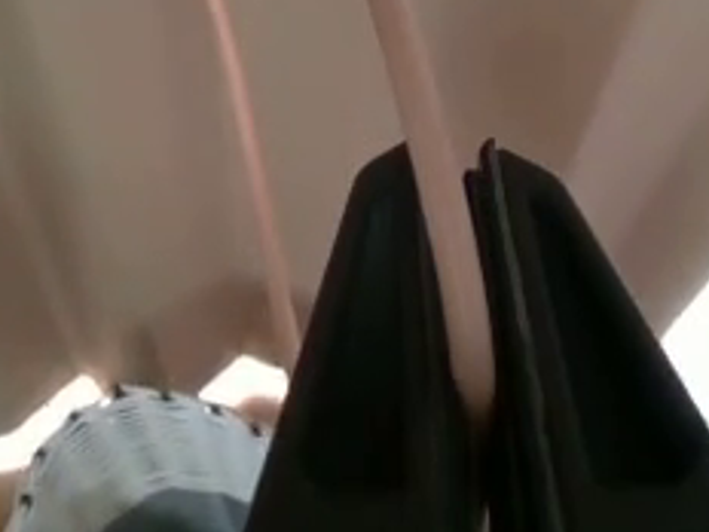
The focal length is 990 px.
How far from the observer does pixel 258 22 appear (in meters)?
0.66

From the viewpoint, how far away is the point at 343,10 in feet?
2.17

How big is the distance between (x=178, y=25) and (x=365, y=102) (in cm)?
16.4

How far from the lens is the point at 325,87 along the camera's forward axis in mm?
729

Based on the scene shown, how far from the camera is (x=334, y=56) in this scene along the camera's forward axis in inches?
27.64

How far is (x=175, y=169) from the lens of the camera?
2.587 ft

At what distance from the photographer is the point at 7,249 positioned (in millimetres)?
839

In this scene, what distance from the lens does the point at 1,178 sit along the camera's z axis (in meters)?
0.75

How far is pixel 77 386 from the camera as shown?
1079mm

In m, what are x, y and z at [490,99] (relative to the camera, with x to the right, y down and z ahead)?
(0.113, -0.136, 0.807)

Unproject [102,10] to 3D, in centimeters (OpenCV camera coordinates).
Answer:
(-15.7, -16.1, 62.5)

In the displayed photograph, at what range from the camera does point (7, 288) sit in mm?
896

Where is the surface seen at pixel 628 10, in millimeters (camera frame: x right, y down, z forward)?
(207, -191, 731)
